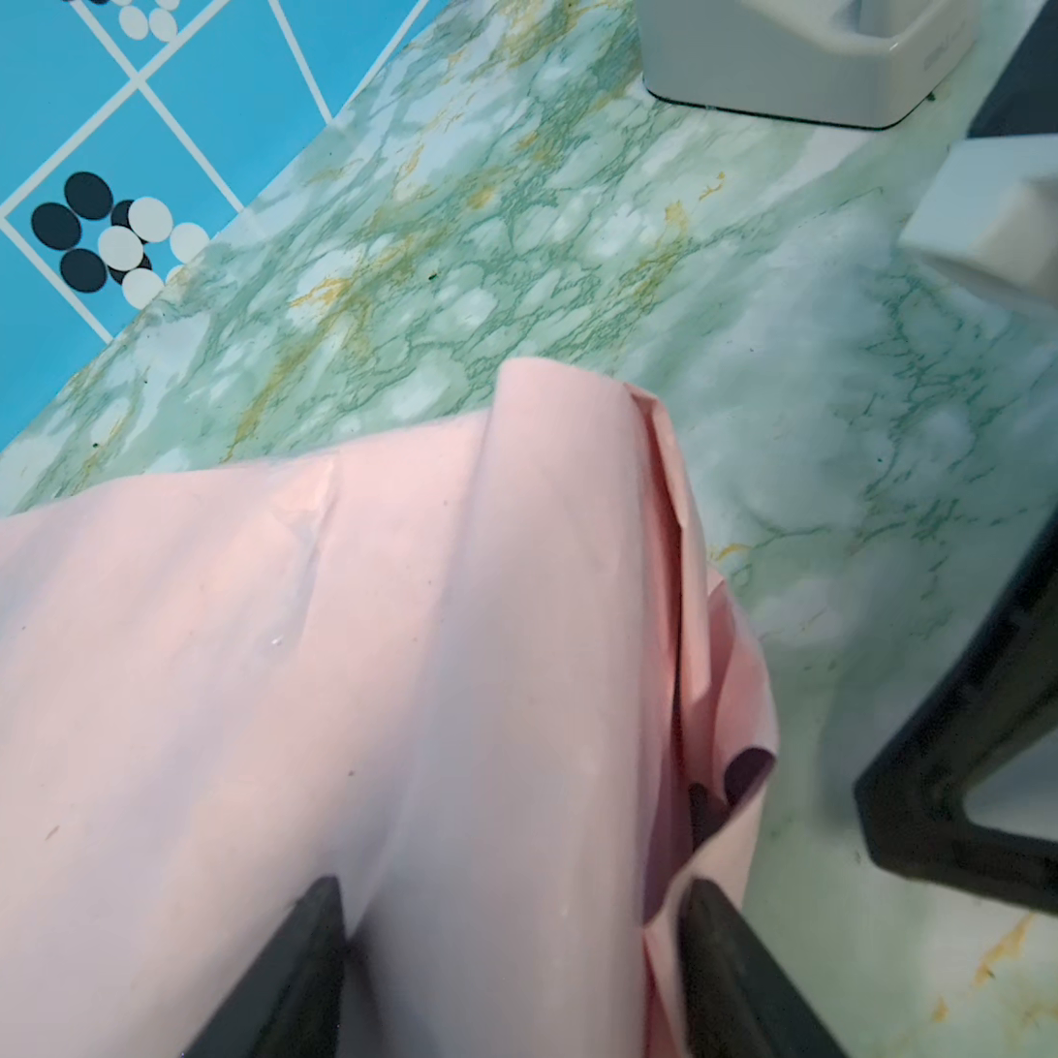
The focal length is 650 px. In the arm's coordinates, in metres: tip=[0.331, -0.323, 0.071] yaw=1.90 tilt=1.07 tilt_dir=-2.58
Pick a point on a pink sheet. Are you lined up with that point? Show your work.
Pink sheet: at (396, 660)
Spot straight below the gripper: (620, 934)
Offset right in the picture: about -0.026 m
Offset up in the picture: about 0.043 m
Picture right, in the arm's axes = (cos(yaw), sin(yaw)) = (cos(1.90), sin(1.90)) = (-0.323, 0.946)
Picture up, in the arm's axes = (-sin(yaw), cos(yaw)) = (-0.946, -0.323)
Move = offset right * picture right + offset up * picture up = -0.026 * (-0.323, 0.946) + 0.043 * (-0.946, -0.323) = (-0.032, -0.038) m
Target = tip + move = (0.331, -0.323) + (-0.032, -0.038) = (0.299, -0.361) m
Length of the move = sqrt((-0.032)^2 + (-0.038)^2) = 0.050 m
Lined up (within 0.02 m)? 0.050 >= 0.02, so no
